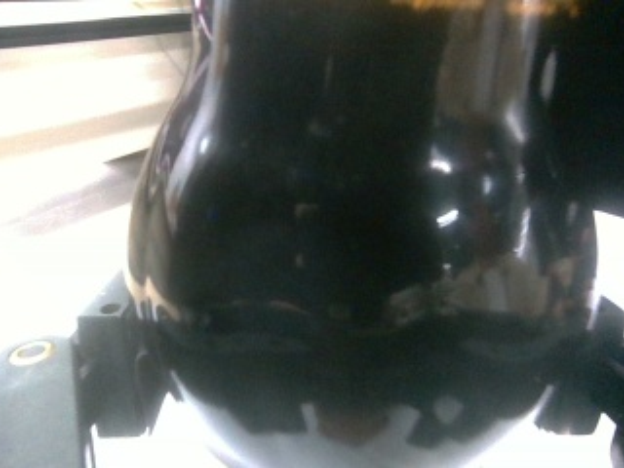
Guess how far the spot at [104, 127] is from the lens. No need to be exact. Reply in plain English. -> The distance between the lens and the spot at [104, 127] is 139 centimetres.
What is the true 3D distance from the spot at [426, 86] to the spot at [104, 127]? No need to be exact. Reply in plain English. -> Measured point to point, the spot at [426, 86] and the spot at [104, 127] are 155 centimetres apart.
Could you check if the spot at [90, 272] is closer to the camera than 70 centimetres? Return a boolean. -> True
